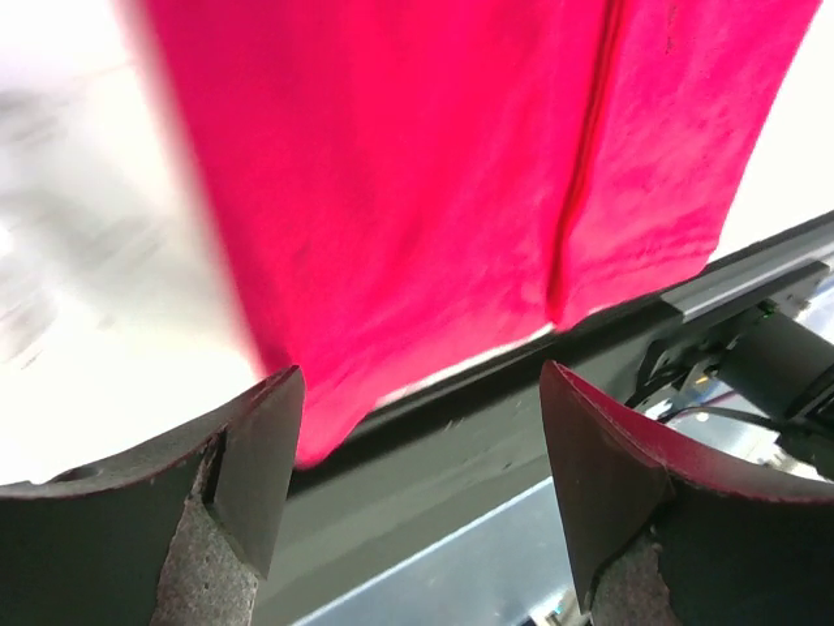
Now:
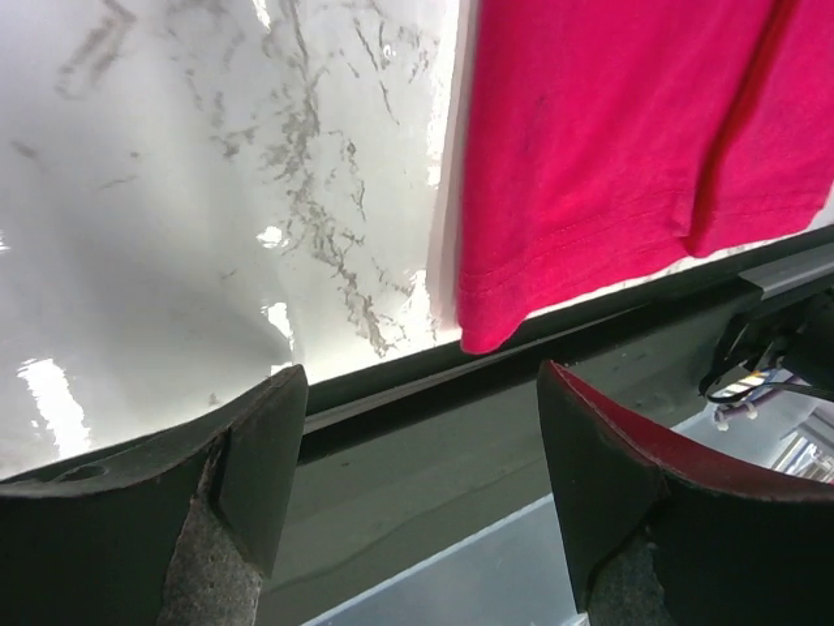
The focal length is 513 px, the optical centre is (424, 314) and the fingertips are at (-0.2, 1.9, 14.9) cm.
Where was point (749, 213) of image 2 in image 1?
[623, 272]
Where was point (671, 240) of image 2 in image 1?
[527, 317]
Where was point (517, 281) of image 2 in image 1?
[338, 395]
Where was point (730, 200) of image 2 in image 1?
[595, 265]
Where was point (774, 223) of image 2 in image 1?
[658, 275]
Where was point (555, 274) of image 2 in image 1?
[389, 376]
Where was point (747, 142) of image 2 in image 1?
[597, 215]
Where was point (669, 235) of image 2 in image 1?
[522, 314]
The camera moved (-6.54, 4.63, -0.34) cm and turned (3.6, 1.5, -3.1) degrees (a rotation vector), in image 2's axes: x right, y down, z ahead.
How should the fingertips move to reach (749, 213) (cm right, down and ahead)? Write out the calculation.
Same point in image 1: (623, 272)
Lens distortion: small
Without the rotation = (623, 272) rotated by (-3.6, -1.5, 3.1) degrees = (608, 315)
Disparity in x = 608 - 749 = -141 px
Pixels from centre = 608 - 424 = 184 px
Depth = (focal length * move right - pixels from centre * move ahead) / disparity = (513 * (-6.54) - 184 * (-0.34)) / (-141) = (-3355.02 - (-62.56)) / (-141) = -3292.46 / (-141) = 23.4 cm
Right of the camera ≈ 15.1 cm
Down from the camera ≈ -4.7 cm
Offset = (right, down, depth) - fingertips = (15.1, -4.7, 23.4) - (-0.2, 1.9, 14.9) = (15.3, -6.6, 8.5) cm
Is that point where the fingertips would close? no
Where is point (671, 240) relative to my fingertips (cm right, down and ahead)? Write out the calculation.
Same point in image 1: (527, 317)
Lens distortion: small
Without the rotation = (527, 317) rotated by (-3.6, -1.5, 3.1) degrees = (512, 354)
Disparity in x = 512 - 671 = -159 px
Pixels from centre = 512 - 424 = 88 px
Depth = (focal length * move right - pixels from centre * move ahead) / disparity = (513 * (-6.54) - 88 * (-0.34)) / (-159) = (-3355.02 - (-29.92)) / (-159) = -3325.1 / (-159) = 20.9 cm
Right of the camera = (x - centre x) * depth / focal length = (671 - 424) * 20.9 / 513 = 10.1 cm
Down from the camera = (y - centre y) * depth / focal length = (240 - 314) * 20.9 / 513 = -3.0 cm
Offset = (right, down, depth) - fingertips = (10.1, -3.0, 20.9) - (-0.2, 1.9, 14.9) = (10.3, -4.9, 6.0) cm
Is that point where the fingertips would close? no
